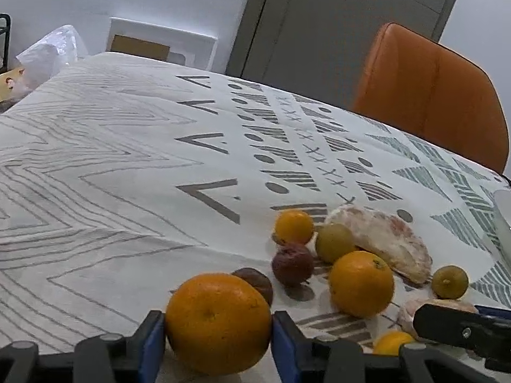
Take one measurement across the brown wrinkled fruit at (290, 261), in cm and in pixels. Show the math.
Actual size ≈ 2.3 cm
Edge pixels: (280, 248), (306, 280)
Apparent size = √((306 − 280)² + (280 − 248)²) = 41 px
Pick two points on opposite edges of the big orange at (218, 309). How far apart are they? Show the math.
Actual size ≈ 3.8 cm
Edge pixels: (218, 273), (218, 375)
Apparent size = 375 − 273 = 102 px
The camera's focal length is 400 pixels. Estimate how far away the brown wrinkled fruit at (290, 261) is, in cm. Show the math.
Distance from the camera = focal length × actual size ÷ apparent size = 400 × 2.3 ÷ 41 = 22.4 cm
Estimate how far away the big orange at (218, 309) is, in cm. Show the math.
Distance from the camera = focal length × actual size ÷ apparent size = 400 × 3.8 ÷ 102 = 14.9 cm
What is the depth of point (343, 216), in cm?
28.2
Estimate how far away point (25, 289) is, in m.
0.175
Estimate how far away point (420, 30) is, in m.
1.523
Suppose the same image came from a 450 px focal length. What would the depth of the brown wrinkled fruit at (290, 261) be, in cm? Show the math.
Distance from the camera = focal length × actual size ÷ apparent size = 450 × 2.3 ÷ 41 = 25.2 cm
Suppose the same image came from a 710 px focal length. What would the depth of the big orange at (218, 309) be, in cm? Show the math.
Distance from the camera = focal length × actual size ÷ apparent size = 710 × 3.8 ÷ 102 = 26.5 cm
